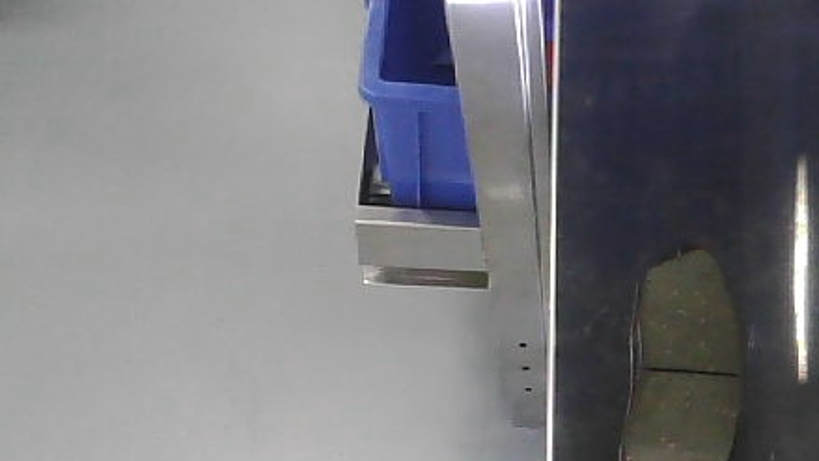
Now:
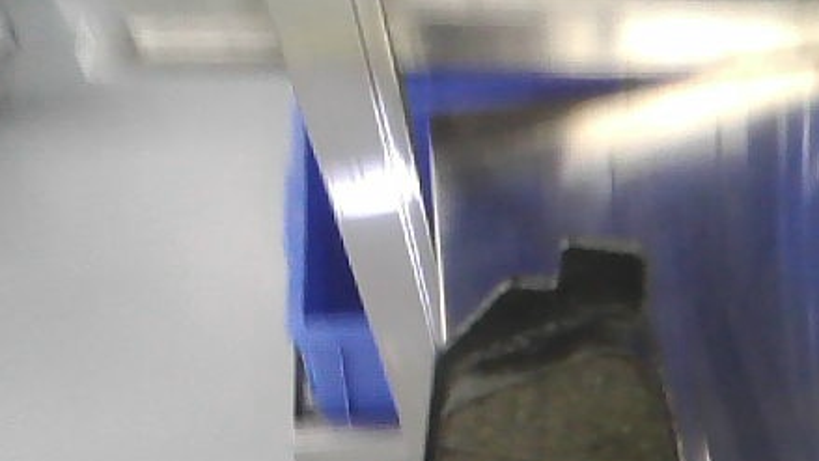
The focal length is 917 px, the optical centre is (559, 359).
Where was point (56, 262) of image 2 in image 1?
[124, 29]
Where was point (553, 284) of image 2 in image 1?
moved
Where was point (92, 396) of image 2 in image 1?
[153, 173]
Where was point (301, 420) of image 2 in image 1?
[366, 197]
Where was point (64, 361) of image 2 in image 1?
[126, 134]
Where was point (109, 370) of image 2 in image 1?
[171, 148]
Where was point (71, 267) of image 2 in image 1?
[139, 37]
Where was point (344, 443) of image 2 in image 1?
[412, 228]
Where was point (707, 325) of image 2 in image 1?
out of view
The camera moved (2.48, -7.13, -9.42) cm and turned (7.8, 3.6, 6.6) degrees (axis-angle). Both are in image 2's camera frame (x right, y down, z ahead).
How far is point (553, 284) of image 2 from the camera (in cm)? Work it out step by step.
Same point in image 1: it moved, so can't triangulate
Estimated depth ≈ 12.2 cm
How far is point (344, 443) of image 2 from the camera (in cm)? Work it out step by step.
Same point in image 1: (412, 228)
Lens distortion: small
Without the rotation = (412, 228) rotated by (-7.8, -3.6, -6.6) degrees = (347, 374)
Disparity in y = 374 − 443 = -69 px
Pixels from centre = 374 − 359 = 15 px
Depth = (focal length × move down − pixels from centre × move ahead) / disparity = (917 × (-7.13) − 15 × (-9.42)) / (-69) = (-6538.21 − (-141.3)) / (-69) = -6396.91 / (-69) = 92.7 cm
